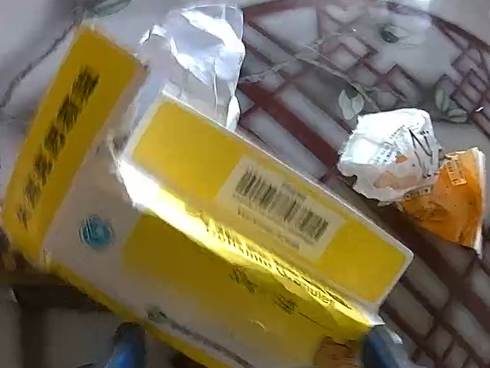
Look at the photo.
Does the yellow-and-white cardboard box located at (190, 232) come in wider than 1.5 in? yes
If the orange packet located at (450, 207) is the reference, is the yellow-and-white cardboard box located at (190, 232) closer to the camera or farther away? closer
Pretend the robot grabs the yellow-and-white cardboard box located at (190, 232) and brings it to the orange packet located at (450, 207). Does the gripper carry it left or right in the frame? right
